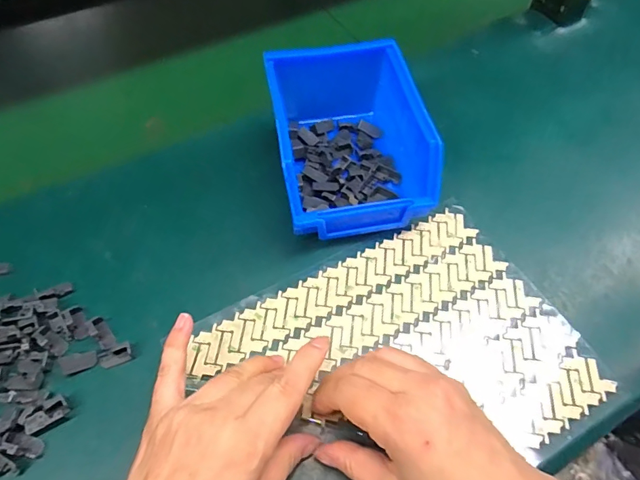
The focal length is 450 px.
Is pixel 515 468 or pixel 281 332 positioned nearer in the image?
pixel 515 468

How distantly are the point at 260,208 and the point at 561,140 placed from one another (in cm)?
28.1

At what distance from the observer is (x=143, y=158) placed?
0.39 metres

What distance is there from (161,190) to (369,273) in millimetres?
186

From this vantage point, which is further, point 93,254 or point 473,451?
point 93,254

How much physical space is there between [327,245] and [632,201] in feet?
0.85

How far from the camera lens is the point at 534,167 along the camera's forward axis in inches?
15.48

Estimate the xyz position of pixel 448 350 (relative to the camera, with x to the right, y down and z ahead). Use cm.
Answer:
(8.6, 7.4, 30.1)

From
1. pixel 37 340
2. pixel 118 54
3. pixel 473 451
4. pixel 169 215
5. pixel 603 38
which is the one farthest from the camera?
pixel 118 54

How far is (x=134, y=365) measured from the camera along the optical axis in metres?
0.29

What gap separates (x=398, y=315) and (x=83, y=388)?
0.21 m

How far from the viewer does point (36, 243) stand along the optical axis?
13.35 inches

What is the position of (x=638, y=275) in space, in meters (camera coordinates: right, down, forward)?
(0.239, 0.027, 0.337)

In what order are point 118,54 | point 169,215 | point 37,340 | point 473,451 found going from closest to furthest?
point 473,451 → point 37,340 → point 169,215 → point 118,54

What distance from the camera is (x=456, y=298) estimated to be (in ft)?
1.05

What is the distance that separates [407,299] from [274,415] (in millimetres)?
138

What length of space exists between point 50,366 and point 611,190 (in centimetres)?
45.2

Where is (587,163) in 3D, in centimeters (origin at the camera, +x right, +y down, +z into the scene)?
(23.7, -6.7, 39.8)

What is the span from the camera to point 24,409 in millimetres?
268

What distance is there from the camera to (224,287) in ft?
1.06

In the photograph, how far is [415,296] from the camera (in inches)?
12.61

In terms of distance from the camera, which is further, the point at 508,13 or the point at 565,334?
the point at 508,13

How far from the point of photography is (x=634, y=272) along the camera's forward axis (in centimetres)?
33.9
